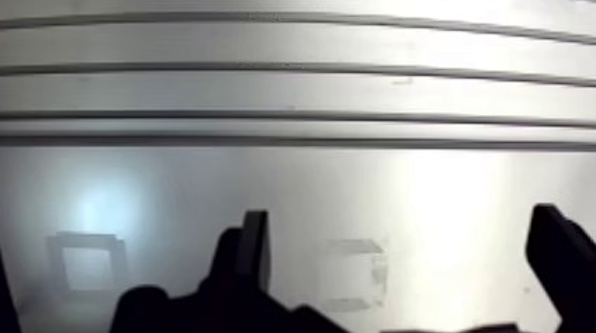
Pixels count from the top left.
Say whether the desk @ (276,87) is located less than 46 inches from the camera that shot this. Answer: Yep.
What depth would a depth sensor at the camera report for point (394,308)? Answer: Roughly 24.7 inches.
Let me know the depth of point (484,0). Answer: Roughly 20.3 inches.
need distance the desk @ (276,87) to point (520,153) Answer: Roughly 11.1 inches.
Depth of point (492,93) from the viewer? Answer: Roughly 21.8 inches.
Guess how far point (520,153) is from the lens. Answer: Roughly 22.5 inches.
